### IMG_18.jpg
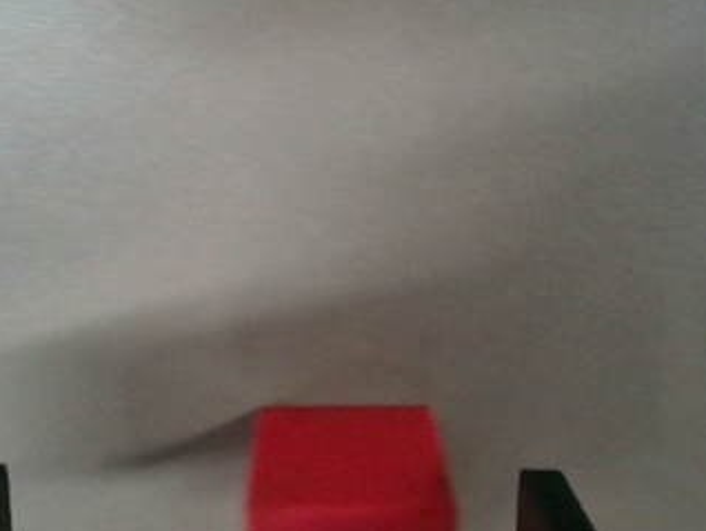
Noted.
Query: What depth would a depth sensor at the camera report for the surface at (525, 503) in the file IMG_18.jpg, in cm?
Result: 14.8
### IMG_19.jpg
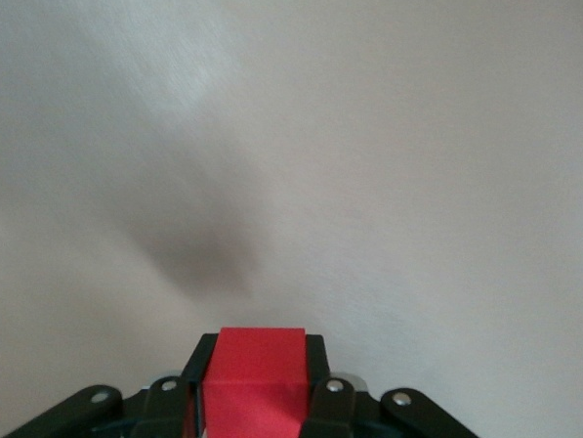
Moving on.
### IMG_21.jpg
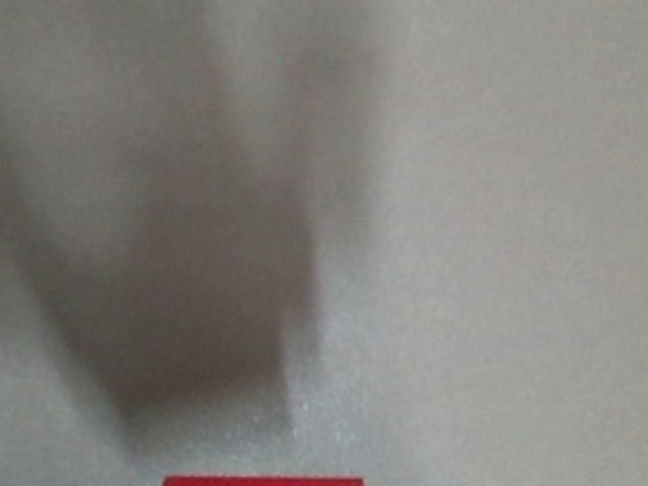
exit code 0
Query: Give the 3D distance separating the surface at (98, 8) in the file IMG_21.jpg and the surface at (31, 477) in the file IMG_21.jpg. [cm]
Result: 10.3
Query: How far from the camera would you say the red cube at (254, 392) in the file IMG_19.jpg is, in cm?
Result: 11.9
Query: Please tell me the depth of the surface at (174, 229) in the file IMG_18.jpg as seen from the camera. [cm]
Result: 15.1
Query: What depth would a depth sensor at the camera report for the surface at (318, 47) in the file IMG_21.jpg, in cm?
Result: 17.4
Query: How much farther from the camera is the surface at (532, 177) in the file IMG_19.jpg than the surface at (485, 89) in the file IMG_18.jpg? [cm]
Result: 8.4
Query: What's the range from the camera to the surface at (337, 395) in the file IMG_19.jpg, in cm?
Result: 11.1
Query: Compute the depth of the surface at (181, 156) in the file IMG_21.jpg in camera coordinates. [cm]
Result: 17.7
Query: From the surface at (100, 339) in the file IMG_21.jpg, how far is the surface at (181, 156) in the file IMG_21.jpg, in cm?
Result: 4.4
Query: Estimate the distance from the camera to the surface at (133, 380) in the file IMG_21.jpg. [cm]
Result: 19.4
